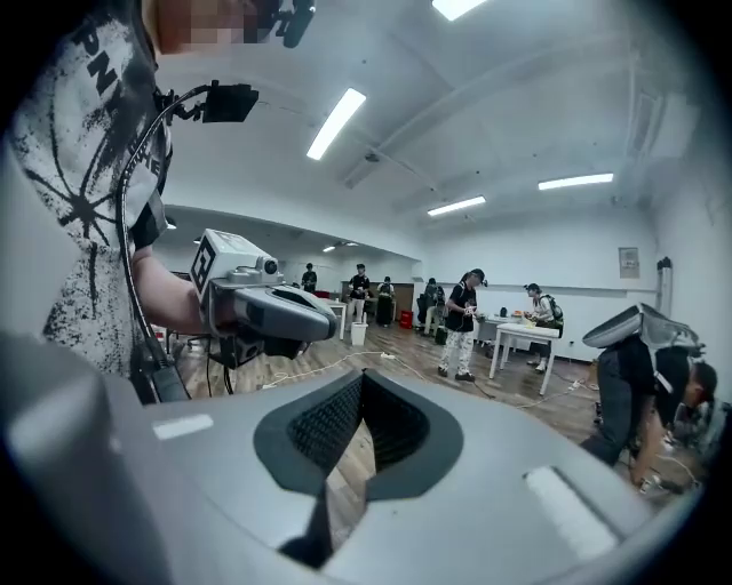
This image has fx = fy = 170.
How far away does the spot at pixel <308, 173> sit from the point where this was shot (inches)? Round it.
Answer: It's 118 in away.
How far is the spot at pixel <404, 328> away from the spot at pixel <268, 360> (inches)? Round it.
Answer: Around 150 in.
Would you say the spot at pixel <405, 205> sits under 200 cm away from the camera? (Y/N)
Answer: N.
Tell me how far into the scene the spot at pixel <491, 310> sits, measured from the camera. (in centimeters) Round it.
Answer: Maybe 357 cm.
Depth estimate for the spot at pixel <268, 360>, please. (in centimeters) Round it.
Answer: Close to 212 cm.
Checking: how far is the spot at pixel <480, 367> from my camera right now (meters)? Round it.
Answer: About 2.36 m from the camera.
